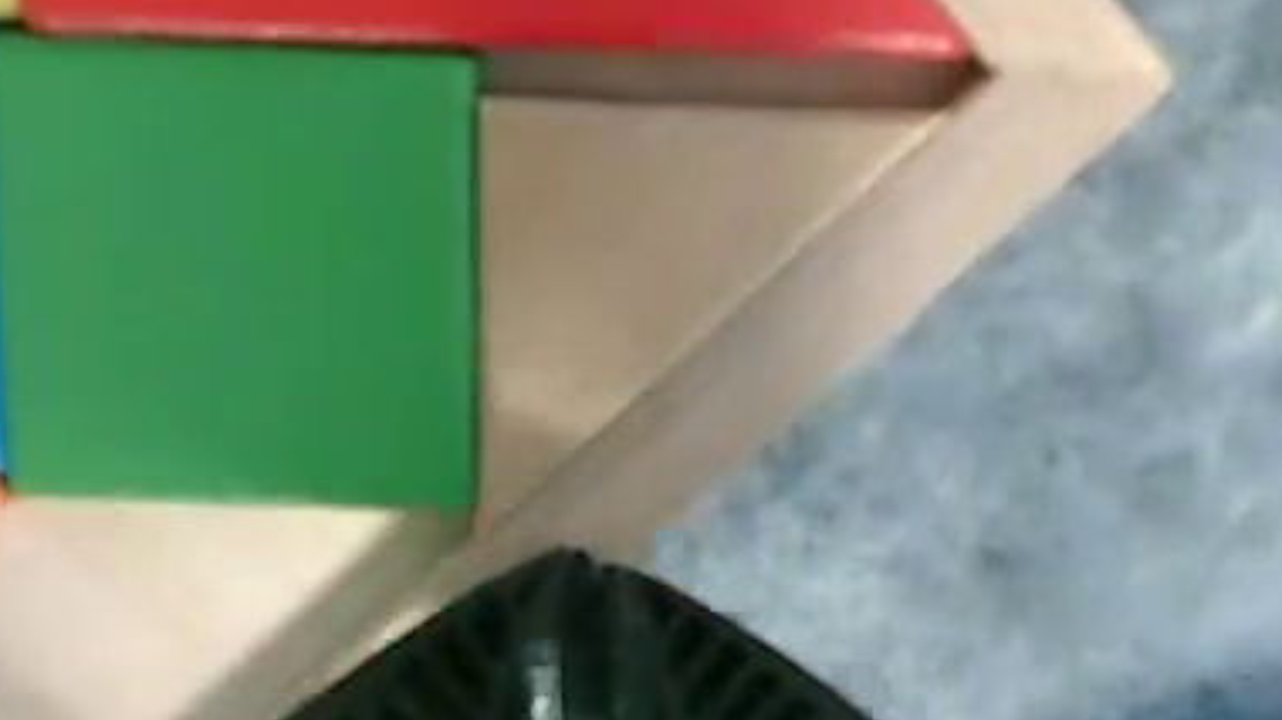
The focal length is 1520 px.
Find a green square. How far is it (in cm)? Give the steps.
Position in the image: (231, 228)
Edge pixels: (224, 497), (239, 48)
Size in the image = √((239 - 224)² + (497 - 48)²) = 449 px
True size ≈ 3.4 cm
Distance = focal length × true size / size in the image = 1520 × 3.4 / 449 = 11.5 cm
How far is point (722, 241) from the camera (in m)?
0.114
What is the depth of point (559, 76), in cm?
11.1
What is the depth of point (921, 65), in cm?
11.3
